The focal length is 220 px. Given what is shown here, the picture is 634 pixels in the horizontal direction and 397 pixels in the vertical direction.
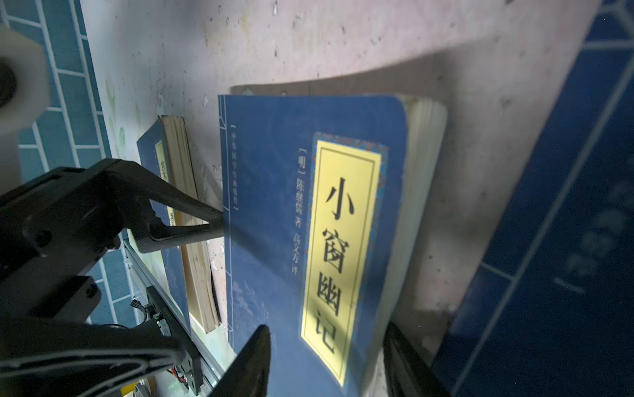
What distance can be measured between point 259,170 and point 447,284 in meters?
0.092

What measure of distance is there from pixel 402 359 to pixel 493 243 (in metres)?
0.045

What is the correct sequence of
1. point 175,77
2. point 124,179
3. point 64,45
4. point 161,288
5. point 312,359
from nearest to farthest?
point 312,359 < point 124,179 < point 175,77 < point 161,288 < point 64,45

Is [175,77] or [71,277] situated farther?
[175,77]

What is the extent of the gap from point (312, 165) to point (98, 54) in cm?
48.1

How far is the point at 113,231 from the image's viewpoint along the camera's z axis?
0.466ft

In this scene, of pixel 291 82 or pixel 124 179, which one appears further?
pixel 124 179

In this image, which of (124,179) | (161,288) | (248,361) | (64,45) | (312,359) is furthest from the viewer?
(64,45)

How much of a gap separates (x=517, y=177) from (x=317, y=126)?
2.39 inches

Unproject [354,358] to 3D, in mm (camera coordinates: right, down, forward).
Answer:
(12, 53, 84)

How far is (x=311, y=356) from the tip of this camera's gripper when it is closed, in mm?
16

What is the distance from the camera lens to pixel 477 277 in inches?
2.57

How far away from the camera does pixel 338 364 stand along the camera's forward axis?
3.56 inches

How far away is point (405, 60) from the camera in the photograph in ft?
0.238

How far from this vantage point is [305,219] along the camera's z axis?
9.2cm

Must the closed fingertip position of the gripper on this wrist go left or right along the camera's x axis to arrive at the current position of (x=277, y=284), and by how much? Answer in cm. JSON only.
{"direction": "left", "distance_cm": 2.2}

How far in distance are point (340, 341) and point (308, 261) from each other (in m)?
0.031

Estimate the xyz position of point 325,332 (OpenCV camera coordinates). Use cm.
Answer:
(0.1, 4.8, 9.3)

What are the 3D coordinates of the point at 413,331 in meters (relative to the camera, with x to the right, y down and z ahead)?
(0.036, 0.046, 0.089)

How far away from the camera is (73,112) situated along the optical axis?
431 millimetres

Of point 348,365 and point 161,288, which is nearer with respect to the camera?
point 348,365

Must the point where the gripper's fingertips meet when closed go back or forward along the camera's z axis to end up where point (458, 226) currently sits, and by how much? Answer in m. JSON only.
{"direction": "back", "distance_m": 0.022}

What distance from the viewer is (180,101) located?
190 mm

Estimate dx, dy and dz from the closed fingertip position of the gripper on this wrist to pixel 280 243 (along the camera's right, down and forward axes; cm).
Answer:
(-1.9, -3.4, 1.4)

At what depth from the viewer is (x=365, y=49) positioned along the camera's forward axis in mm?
81

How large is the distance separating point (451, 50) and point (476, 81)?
11 millimetres

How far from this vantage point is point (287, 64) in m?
0.106
